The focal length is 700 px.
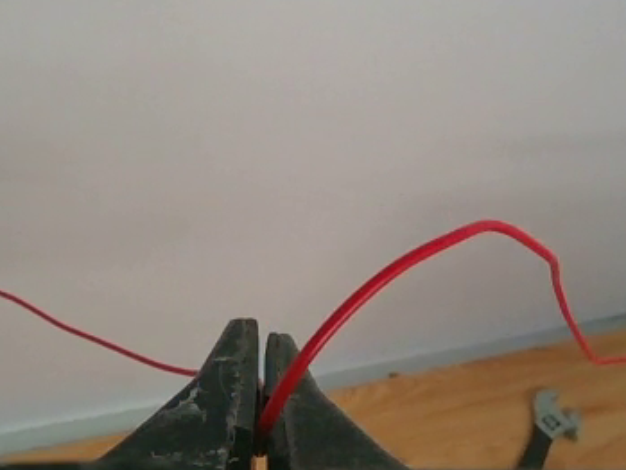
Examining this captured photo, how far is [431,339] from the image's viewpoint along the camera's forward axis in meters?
0.777

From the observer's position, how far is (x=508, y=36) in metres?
0.506

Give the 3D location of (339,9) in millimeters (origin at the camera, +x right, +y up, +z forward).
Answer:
(16, 137, 432)

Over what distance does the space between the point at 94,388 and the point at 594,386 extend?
551 millimetres

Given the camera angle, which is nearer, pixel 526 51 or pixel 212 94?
pixel 212 94

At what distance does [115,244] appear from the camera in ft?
1.607

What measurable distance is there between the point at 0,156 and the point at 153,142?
0.304 ft

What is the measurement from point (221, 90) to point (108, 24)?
0.276 ft

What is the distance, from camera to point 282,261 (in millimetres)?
579

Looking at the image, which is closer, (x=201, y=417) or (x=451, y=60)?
(x=201, y=417)

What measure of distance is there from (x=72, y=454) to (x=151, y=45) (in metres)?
0.369

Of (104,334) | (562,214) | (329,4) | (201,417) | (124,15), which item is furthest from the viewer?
(562,214)

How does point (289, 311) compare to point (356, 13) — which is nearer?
point (356, 13)

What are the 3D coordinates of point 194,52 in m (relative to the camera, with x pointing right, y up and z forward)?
(-0.070, 0.107, 0.412)

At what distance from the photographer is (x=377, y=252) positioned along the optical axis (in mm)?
624

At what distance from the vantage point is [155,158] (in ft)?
1.486

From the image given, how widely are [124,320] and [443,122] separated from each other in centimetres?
29.3

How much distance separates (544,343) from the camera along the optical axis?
840mm

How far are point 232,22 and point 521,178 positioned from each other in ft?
1.084

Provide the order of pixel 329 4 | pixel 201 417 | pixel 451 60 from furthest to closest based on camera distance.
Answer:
pixel 451 60 > pixel 329 4 > pixel 201 417

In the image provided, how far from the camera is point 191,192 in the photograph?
0.486 m

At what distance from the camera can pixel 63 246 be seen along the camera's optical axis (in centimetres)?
47.2

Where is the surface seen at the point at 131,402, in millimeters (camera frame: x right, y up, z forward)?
(-168, -156, 635)
